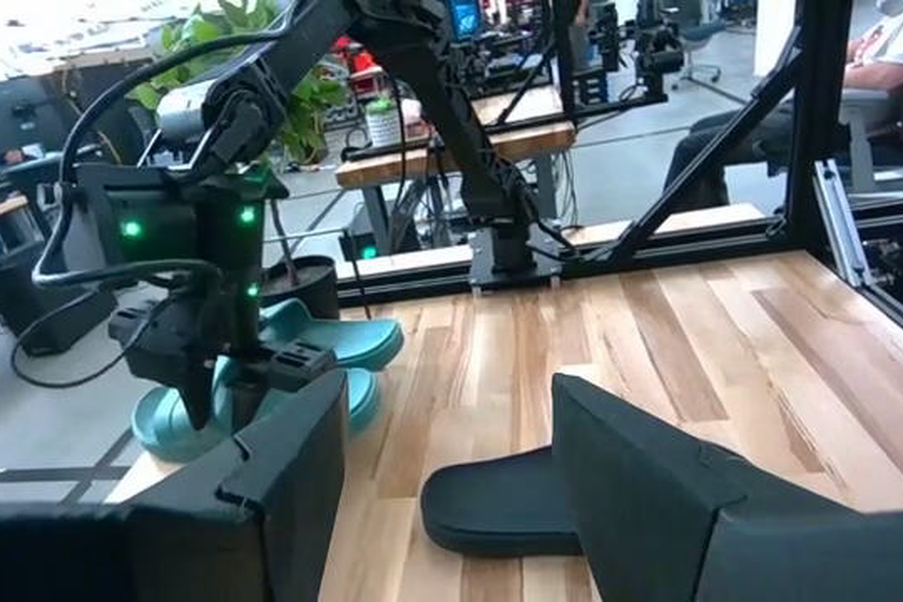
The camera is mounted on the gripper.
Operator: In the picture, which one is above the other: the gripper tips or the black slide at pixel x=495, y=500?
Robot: In the picture, the gripper tips are above the black slide at pixel x=495, y=500.
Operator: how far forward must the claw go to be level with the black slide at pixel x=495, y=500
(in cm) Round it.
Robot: About 25 cm.
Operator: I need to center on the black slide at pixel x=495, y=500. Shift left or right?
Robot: It's right for the black slide at pixel x=495, y=500.
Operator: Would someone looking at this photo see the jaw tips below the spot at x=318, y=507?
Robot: No.
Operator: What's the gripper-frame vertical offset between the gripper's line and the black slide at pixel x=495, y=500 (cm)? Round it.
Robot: Move 23 cm down.
